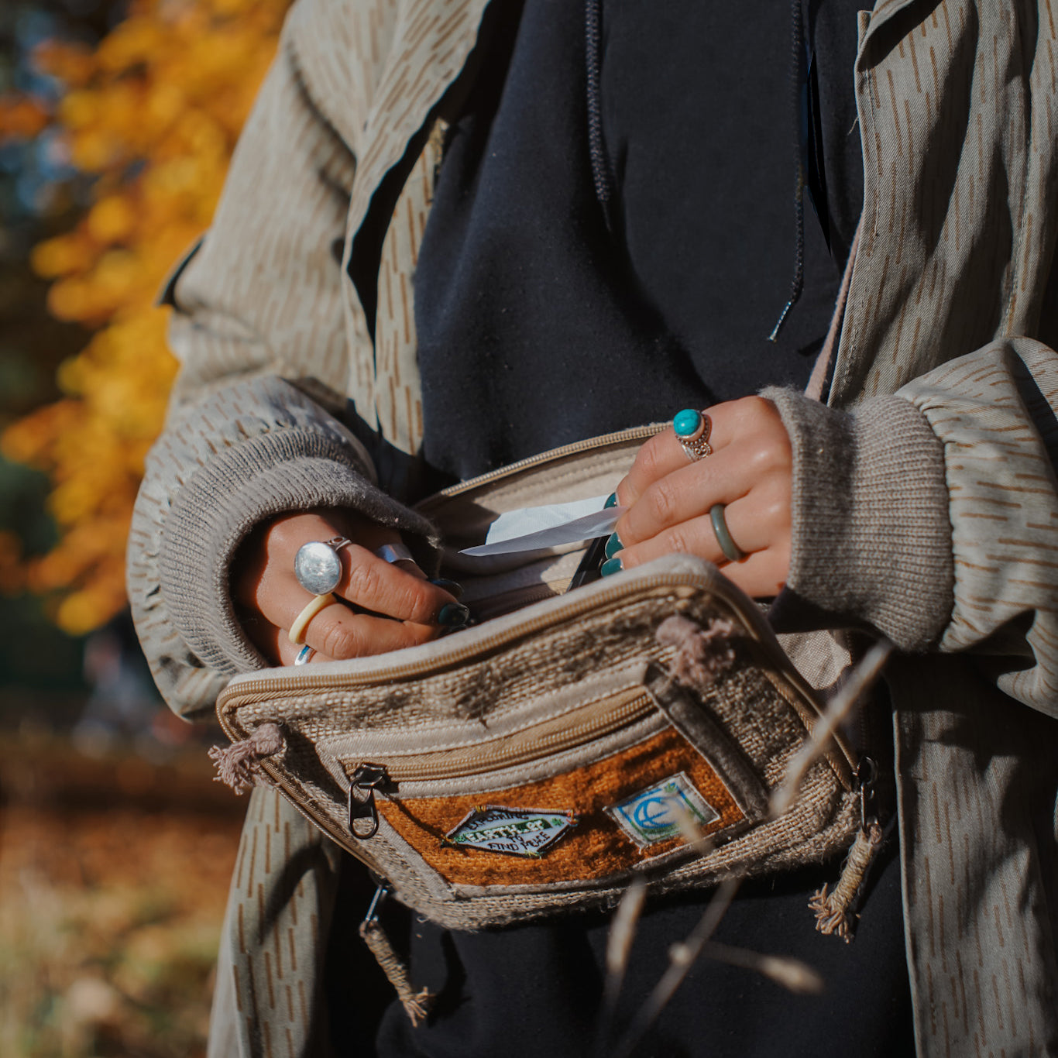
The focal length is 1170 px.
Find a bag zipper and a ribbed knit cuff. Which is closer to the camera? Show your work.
Bag zipper: at (487, 644), depth ≈ 40.8 cm
Ribbed knit cuff: at (242, 509), depth ≈ 48.1 cm
Depths: 40.8 < 48.1
Closer: bag zipper
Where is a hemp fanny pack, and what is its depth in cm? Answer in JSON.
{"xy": [555, 729], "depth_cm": 43.0}
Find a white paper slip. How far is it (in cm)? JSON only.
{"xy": [548, 526], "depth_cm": 50.9}
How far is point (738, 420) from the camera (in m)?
0.43
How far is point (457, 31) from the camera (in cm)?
55.4
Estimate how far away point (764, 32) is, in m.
0.53
